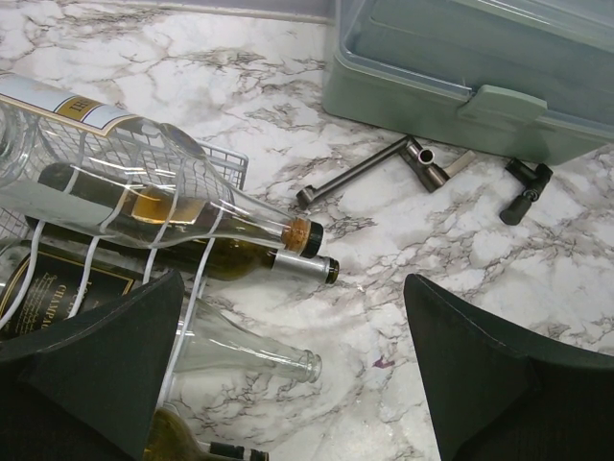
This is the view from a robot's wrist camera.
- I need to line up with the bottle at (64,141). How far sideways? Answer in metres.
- 0.14 metres left
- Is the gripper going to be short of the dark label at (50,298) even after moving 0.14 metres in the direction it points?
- No
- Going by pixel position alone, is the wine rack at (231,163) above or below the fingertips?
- Above
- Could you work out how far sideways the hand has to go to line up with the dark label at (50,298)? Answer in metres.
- 0.18 metres left
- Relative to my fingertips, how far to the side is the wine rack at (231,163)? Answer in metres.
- 0.06 metres left
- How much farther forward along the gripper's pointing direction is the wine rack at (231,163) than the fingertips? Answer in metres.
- Approx. 0.16 metres
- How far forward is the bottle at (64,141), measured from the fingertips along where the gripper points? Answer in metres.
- Approx. 0.11 metres
